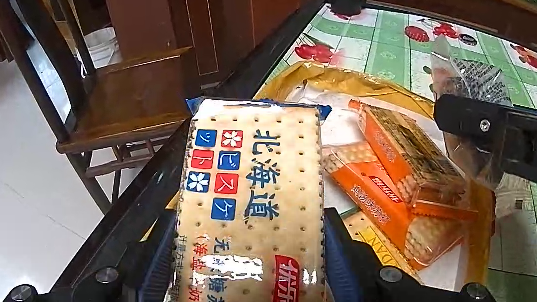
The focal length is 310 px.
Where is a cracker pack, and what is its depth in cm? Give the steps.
Pixel: (251, 232)
Endpoints: (176, 234), (324, 237)
Size in pixels = √((324 − 176)² + (237 − 234)²) = 148 px
Actual size ≈ 5.2 cm
Depth = focal length × actual size / size in pixels = 310 × 5.2 / 148 = 10.9 cm
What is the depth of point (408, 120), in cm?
24.3
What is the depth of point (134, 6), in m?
1.321
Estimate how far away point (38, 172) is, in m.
1.335
